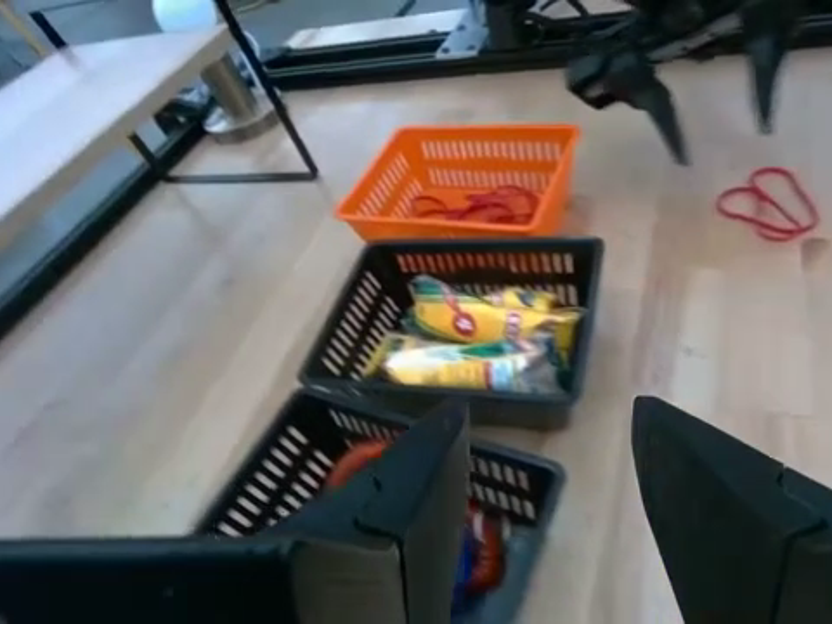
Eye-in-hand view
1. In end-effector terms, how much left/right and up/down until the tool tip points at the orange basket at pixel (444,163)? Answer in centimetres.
Left: 5.4cm, up: 1.7cm
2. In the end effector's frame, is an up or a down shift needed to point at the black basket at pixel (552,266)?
Down
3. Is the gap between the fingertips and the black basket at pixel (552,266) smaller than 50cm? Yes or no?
Yes
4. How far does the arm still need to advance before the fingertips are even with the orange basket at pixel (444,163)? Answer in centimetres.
37.7cm
